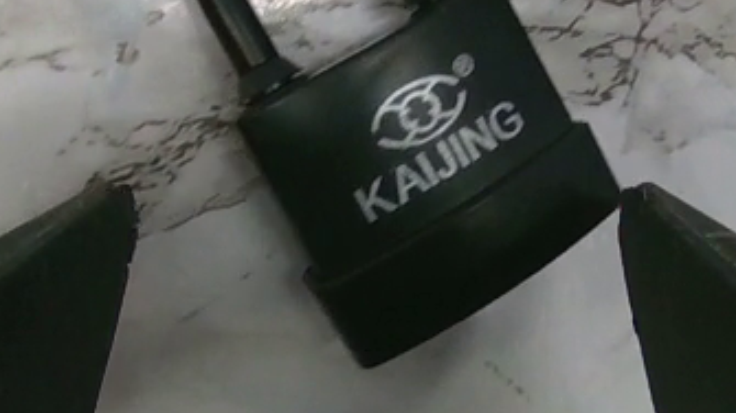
Sideways move to line up with the black padlock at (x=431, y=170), please. In metres, please.
0.010m to the right

